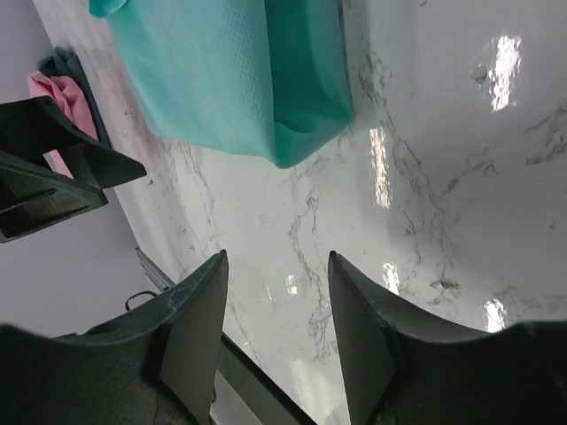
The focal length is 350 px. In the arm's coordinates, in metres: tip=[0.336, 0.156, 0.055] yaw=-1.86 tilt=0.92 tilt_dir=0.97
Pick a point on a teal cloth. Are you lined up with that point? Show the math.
Teal cloth: at (243, 77)
Where the gripper would land if lowered straight down: (350, 220)
Offset right in the picture: about -0.024 m
Offset up in the picture: about 0.070 m
Picture right, in the arm's axes = (cos(yaw), sin(yaw)) = (cos(-1.86), sin(-1.86)) = (-0.285, -0.958)
Picture up, in the arm's axes = (-sin(yaw), cos(yaw)) = (0.958, -0.285)
Move = offset right * picture right + offset up * picture up = -0.024 * (-0.285, -0.958) + 0.070 * (0.958, -0.285) = (0.074, 0.003) m
Goal = tip + move = (0.336, 0.156) + (0.074, 0.003) = (0.410, 0.159) m
Length of the move = sqrt(0.074^2 + 0.003^2) = 0.074 m
Lined up (within 0.02 m)? 0.074 >= 0.02, so no
